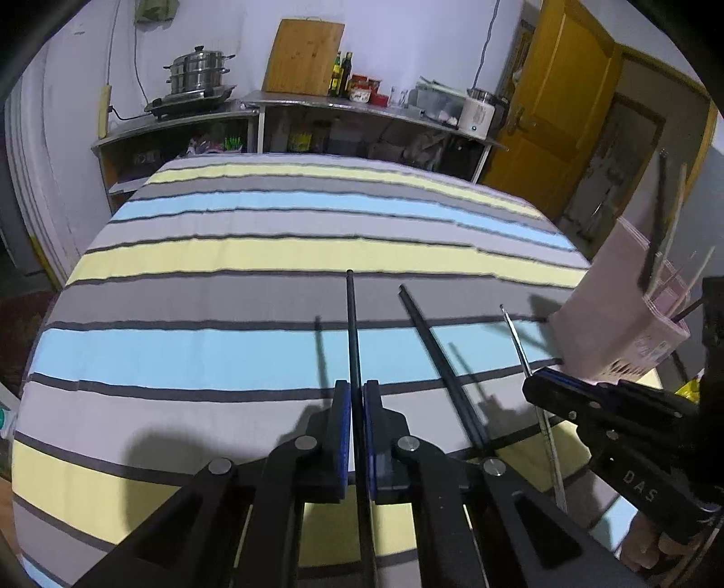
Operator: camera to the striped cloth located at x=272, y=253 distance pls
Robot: 23.0 cm
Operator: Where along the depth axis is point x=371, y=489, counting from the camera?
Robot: 6.8 cm
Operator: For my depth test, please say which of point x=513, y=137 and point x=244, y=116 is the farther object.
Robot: point x=513, y=137
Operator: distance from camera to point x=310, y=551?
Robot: 10.1 cm
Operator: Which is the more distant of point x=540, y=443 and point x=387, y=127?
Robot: point x=387, y=127
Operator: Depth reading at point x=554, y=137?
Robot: 105.3 cm
